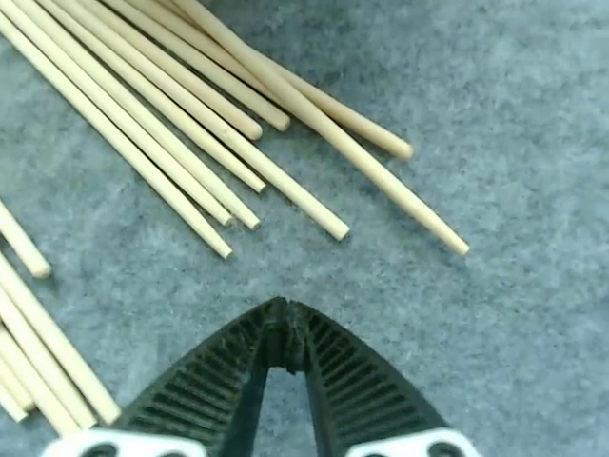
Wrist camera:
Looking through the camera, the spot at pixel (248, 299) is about 5.6 inches away.
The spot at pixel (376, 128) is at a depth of 5.6 inches.
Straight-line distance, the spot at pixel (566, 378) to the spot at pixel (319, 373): 3.3 inches.
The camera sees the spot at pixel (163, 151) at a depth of 5.8 inches.
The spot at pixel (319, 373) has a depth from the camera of 3.8 inches.
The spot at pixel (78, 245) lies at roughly 5.9 inches from the camera.
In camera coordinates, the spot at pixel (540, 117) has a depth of 5.7 inches.
